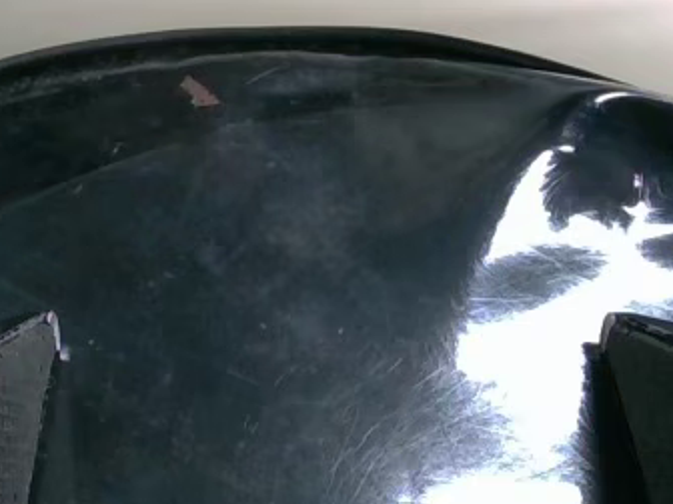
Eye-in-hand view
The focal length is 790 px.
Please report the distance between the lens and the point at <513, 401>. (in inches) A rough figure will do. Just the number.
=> 4
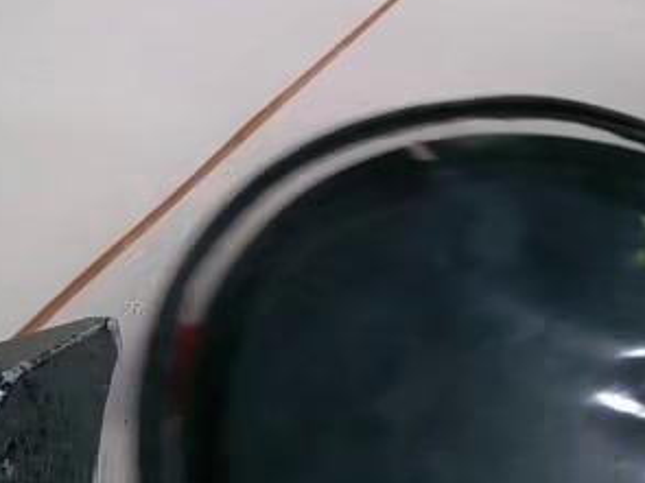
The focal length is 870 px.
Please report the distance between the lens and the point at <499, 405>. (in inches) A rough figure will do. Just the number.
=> 8
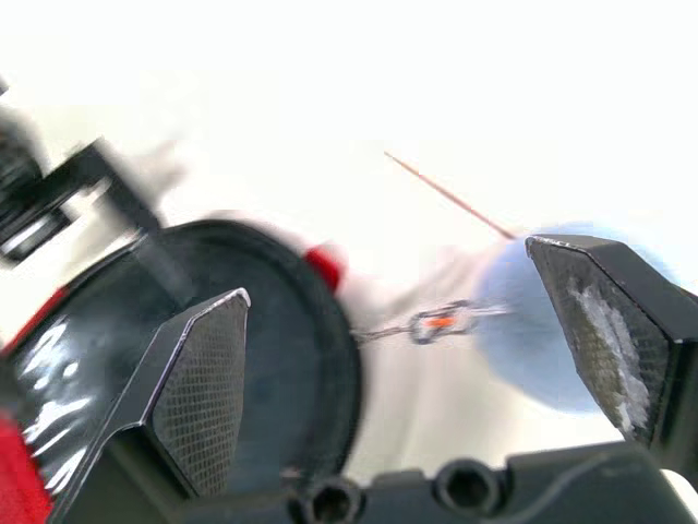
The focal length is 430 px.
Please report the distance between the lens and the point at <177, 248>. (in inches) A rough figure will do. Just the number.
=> 9
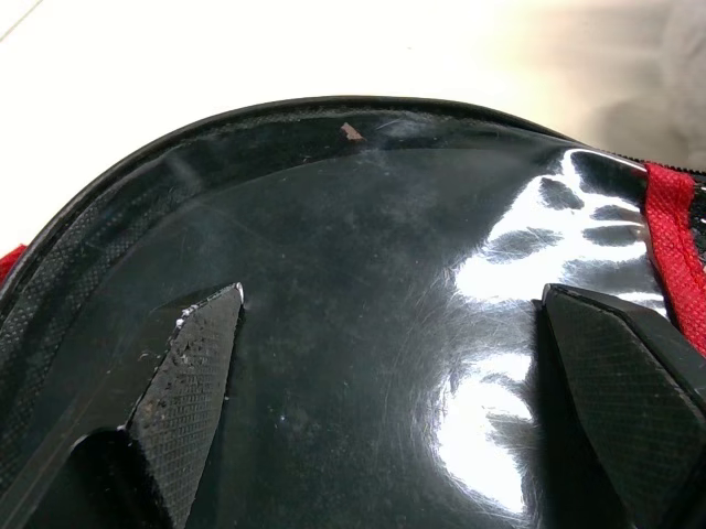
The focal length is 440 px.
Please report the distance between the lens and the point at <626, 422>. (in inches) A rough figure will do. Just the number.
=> 3
